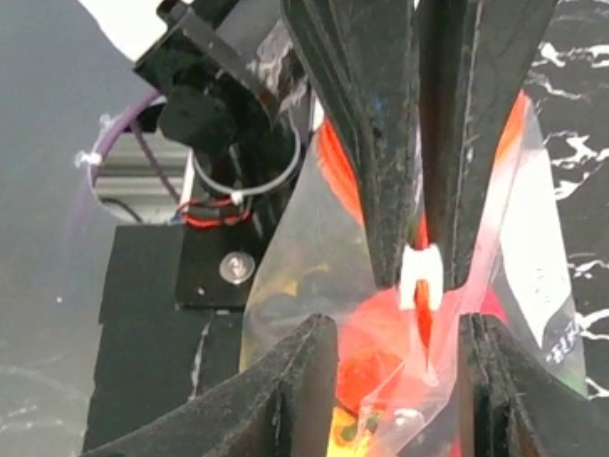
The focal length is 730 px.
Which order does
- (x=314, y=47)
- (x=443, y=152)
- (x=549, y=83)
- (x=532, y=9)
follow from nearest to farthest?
(x=532, y=9), (x=443, y=152), (x=314, y=47), (x=549, y=83)

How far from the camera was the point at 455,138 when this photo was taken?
0.473 ft

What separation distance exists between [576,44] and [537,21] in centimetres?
40.7

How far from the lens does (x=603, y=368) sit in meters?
0.380

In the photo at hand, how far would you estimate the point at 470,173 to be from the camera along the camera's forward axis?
148 mm

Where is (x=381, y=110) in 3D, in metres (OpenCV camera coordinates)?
(0.015, -0.023, 0.140)

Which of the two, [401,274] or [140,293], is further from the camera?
[140,293]

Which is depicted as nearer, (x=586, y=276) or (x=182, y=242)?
(x=586, y=276)

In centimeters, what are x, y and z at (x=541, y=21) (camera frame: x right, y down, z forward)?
(4.4, -3.9, 13.1)

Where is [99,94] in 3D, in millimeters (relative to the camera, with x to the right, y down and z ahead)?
(-134, -90, 523)

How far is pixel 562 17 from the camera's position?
510 millimetres

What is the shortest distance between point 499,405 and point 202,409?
0.127 ft

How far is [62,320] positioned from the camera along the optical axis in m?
0.441

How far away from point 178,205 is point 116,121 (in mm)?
82

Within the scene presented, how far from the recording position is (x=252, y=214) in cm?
44.9

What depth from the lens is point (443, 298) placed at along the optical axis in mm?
168

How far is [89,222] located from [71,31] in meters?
0.165

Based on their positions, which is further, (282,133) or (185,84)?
(282,133)

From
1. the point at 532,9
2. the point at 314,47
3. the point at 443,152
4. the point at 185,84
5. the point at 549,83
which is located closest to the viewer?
the point at 532,9

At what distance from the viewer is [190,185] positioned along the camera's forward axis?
47.5 cm

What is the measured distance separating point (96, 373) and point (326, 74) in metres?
0.292

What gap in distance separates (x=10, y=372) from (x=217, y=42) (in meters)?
0.223

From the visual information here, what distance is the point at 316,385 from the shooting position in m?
0.138
